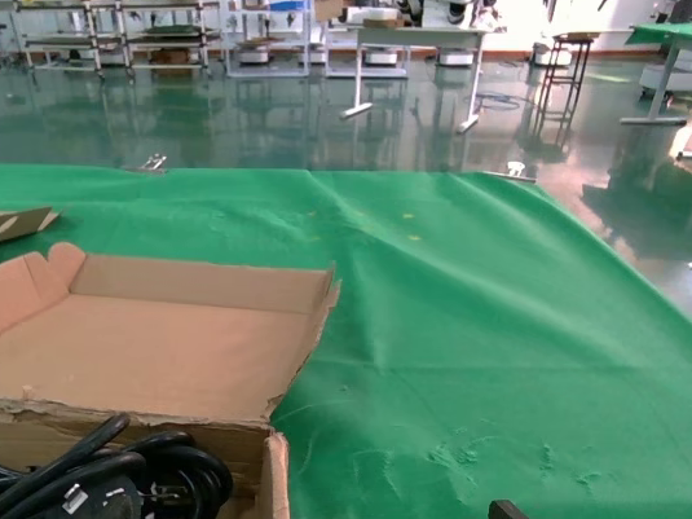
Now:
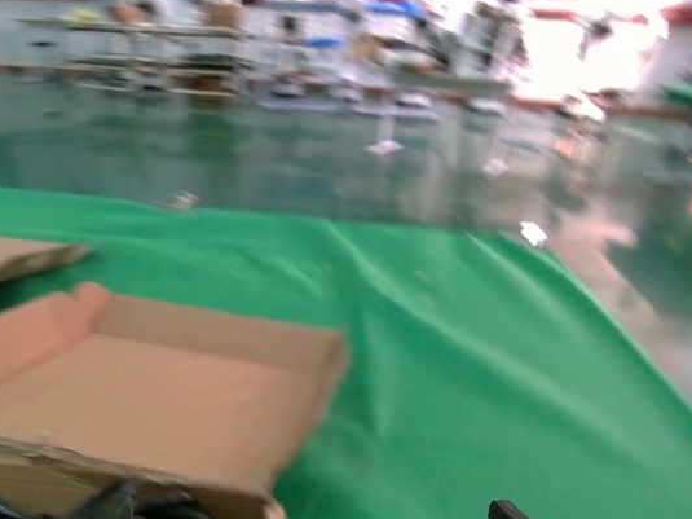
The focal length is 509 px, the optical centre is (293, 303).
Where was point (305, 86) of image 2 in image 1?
[272, 52]
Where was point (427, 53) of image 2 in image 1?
[394, 8]
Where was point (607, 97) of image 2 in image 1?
[577, 43]
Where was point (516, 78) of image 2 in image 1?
[487, 28]
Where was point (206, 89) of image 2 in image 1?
[171, 63]
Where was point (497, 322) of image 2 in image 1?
[487, 253]
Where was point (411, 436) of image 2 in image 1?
[410, 366]
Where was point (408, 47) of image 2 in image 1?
[373, 2]
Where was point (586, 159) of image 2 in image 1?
[560, 108]
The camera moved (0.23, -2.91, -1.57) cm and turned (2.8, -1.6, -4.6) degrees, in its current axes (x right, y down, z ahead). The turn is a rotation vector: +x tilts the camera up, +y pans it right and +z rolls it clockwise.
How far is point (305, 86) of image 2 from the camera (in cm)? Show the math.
In image 1: (272, 52)
Lens distortion: small
Corrected for the turn = (272, 52) rotated by (-2.8, 1.6, 4.6) degrees = (305, 82)
Disparity in y = 82 - 86 = -4 px, too small to triangulate
Depth by eye ≈ 437.0 cm
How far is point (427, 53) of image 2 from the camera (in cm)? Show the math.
In image 1: (394, 8)
Lens distortion: small
Corrected for the turn = (394, 8) rotated by (-2.8, 1.6, 4.6) degrees = (428, 48)
Disparity in y = 48 - 53 = -5 px, too small to triangulate
Depth by eye ≈ 281.6 cm
